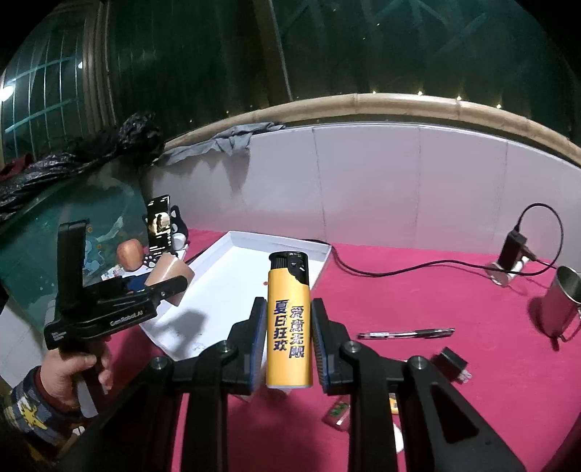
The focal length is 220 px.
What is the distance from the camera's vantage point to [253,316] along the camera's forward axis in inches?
3.97

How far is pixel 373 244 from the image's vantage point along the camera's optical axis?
0.456 metres

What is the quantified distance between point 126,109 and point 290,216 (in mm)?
902

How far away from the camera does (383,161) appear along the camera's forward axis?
14.18 inches

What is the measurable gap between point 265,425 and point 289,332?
19.1 cm

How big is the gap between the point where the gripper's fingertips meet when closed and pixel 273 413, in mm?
183

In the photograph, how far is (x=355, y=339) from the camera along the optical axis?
282mm

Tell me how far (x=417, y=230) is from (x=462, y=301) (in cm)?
17.6

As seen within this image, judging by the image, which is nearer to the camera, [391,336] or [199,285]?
[391,336]

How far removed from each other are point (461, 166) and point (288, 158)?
1.121 feet

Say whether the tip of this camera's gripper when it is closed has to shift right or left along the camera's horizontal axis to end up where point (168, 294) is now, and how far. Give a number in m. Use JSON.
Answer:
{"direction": "left", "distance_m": 0.129}

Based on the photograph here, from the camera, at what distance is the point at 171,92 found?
1.771 feet

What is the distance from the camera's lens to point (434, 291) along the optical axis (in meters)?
0.316

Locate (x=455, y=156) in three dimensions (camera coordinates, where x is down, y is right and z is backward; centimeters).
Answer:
(-16.0, 29.9, -29.6)

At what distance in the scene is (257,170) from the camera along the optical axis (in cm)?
46.6

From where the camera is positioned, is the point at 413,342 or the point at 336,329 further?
the point at 413,342

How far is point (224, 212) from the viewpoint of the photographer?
0.568m

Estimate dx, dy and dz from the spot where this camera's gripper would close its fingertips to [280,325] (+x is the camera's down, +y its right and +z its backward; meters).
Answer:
(0.004, -0.005, 0.022)

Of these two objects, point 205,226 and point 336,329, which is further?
point 205,226

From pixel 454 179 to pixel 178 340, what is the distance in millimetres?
564

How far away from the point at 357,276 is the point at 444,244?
21.1cm

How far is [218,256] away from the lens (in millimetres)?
495

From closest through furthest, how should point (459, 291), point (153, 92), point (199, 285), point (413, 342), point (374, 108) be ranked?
point (413, 342), point (459, 291), point (374, 108), point (199, 285), point (153, 92)

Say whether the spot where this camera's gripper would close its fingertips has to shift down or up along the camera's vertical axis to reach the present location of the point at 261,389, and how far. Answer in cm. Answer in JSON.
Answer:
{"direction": "down", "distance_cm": 14.7}

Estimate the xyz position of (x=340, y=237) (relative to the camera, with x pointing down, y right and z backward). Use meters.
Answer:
(-0.017, 0.114, -0.480)

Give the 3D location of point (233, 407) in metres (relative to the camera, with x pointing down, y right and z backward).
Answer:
(0.203, -0.069, -0.219)

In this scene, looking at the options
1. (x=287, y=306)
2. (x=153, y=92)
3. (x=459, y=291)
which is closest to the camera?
(x=287, y=306)
